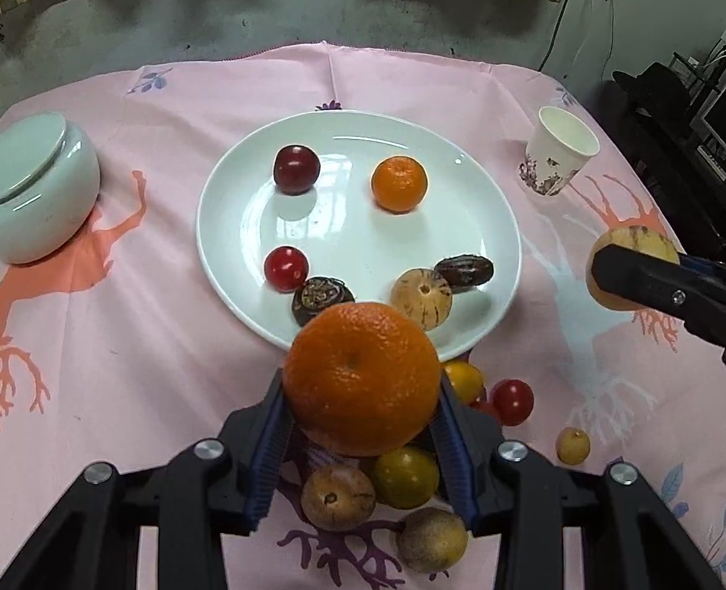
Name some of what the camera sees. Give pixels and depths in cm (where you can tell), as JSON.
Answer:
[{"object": "paper cup", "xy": [557, 151], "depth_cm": 31.1}, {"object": "pink patterned cloth", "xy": [109, 357], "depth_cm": 22.2}, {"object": "melon", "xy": [649, 242], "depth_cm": 12.4}, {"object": "pale green lidded jar", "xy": [31, 189]}]

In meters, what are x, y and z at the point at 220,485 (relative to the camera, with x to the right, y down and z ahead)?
(-0.030, 0.041, 0.070)

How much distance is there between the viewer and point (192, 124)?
0.324 meters

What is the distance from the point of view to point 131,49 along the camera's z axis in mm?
654

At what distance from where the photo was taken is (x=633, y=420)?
26.5 centimetres

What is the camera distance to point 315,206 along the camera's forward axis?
1.029 feet

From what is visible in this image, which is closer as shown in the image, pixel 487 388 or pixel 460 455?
pixel 460 455

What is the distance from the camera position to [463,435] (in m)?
0.087

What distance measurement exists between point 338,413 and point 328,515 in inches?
4.96

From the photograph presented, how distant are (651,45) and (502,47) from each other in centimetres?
64.7

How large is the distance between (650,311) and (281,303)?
1.167 feet

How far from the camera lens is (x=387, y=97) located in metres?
0.400

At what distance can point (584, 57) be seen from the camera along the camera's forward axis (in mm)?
919

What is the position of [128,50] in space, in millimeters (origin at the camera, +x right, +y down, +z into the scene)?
(-562, -578, 654)

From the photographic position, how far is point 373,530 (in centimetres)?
20.6

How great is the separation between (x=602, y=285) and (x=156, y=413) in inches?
9.98

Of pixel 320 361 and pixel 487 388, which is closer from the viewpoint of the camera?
pixel 320 361

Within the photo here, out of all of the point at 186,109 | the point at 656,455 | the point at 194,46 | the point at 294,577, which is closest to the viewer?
the point at 294,577
